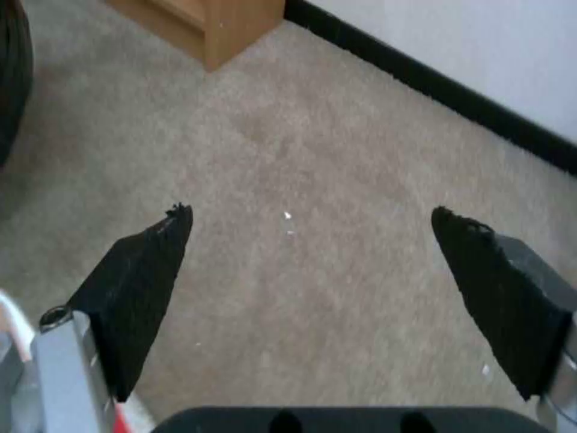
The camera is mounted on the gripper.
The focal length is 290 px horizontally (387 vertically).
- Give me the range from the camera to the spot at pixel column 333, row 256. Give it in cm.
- ~38.8cm
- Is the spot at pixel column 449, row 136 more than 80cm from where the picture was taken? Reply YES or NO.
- NO
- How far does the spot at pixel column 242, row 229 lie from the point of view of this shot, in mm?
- ~381mm
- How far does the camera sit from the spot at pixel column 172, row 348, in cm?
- ~28.5cm
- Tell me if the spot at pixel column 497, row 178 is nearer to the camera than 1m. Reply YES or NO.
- YES
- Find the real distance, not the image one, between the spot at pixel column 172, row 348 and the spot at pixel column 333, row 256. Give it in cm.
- ~21.0cm
